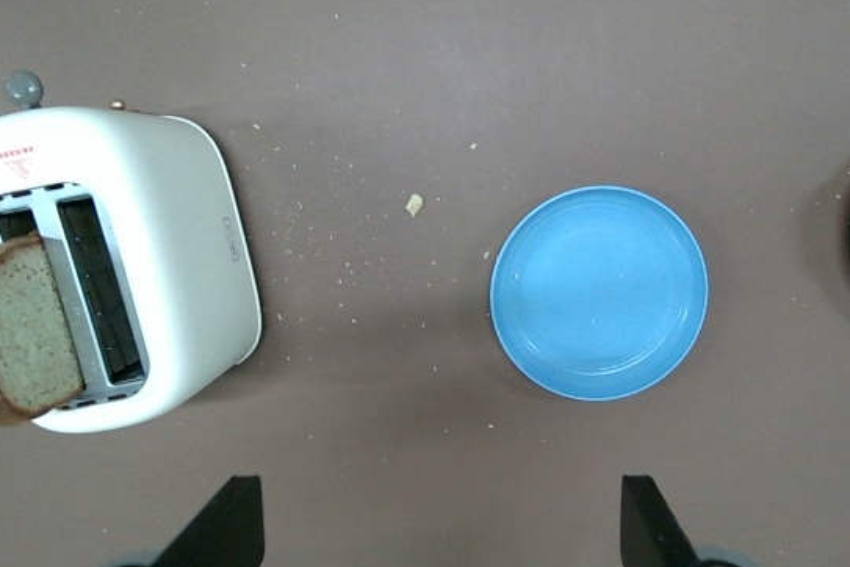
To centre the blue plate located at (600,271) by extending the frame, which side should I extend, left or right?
right
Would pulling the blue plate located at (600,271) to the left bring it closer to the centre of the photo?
yes
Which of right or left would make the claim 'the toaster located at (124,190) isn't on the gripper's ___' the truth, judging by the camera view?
right
